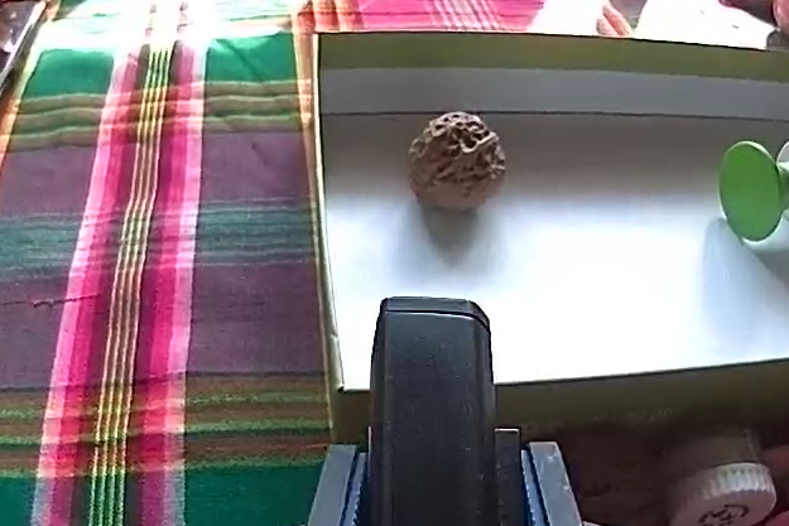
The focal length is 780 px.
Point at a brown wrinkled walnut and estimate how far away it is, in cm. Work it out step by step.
Position in the image: (457, 155)
Opposite edges: (456, 111), (456, 210)
Size in the image = 210 − 111 = 99 px
Actual size ≈ 3.0 cm
Depth = focal length × actual size ÷ size in the image = 780 × 3.0 ÷ 99 = 23.6 cm
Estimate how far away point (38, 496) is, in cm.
16.6
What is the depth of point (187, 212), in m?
0.236
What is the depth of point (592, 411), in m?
0.171
